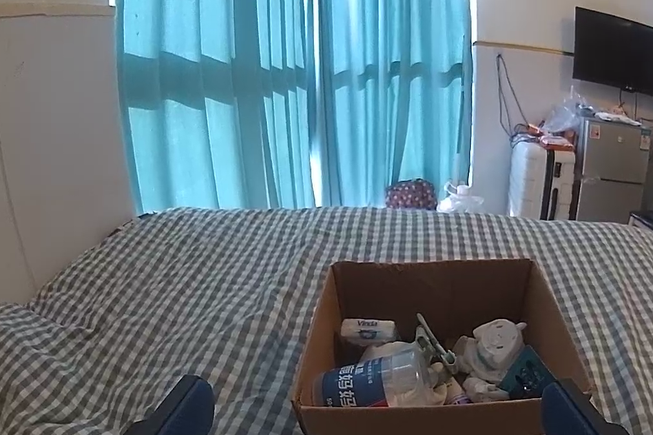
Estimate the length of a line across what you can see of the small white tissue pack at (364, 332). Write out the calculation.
Physical size ≈ 5.6 cm
Opposite edges: (340, 331), (397, 334)
Size in pixels = sqrt((397 - 340)^2 + (334 - 331)^2) = 57 px
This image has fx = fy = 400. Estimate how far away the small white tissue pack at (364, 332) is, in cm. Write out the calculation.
Distance = focal length * physical size / size in pixels = 400 * 5.6 / 57 = 39.3 cm
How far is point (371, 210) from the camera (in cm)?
72.4
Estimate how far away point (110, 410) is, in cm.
35.2
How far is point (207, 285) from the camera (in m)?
0.55
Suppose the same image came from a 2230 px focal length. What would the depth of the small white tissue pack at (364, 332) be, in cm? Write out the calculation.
Distance = focal length * physical size / size in pixels = 2230 * 5.6 / 57 = 219.1 cm
